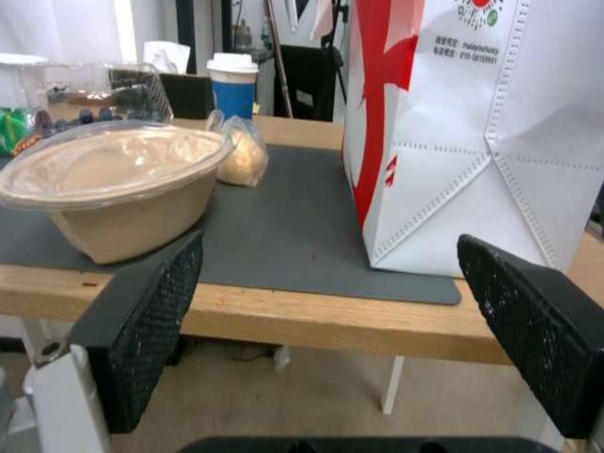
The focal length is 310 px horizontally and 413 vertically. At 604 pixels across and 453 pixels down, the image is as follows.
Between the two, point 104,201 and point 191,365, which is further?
point 191,365

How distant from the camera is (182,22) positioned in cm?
92.0

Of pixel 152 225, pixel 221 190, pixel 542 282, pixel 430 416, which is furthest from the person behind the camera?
pixel 430 416

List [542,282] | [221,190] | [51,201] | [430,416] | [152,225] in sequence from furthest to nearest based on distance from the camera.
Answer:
[430,416], [221,190], [152,225], [51,201], [542,282]

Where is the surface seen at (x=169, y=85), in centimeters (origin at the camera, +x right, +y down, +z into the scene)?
(-32.5, -25.7, 74.0)

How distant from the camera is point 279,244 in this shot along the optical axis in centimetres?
33.3

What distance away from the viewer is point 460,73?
238mm

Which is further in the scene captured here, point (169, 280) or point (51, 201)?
point (51, 201)

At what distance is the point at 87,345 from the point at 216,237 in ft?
0.890

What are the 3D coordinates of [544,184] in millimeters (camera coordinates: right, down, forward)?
(209, -27, 261)

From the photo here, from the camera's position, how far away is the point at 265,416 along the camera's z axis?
1.068 metres

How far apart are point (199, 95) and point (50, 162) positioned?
19.82 inches

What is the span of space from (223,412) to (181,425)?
13.7 centimetres

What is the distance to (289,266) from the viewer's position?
300 mm

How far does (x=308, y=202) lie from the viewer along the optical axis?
425mm

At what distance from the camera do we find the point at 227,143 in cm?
36.4

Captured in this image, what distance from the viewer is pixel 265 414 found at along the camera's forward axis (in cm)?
107.2

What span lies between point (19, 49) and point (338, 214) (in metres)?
0.991

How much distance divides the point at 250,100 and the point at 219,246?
30.5 centimetres

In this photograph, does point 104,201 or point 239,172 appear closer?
point 104,201

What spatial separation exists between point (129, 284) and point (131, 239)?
0.730ft

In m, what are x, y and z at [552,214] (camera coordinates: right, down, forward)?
(0.222, -0.008, 0.268)

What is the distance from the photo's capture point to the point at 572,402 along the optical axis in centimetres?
7.1
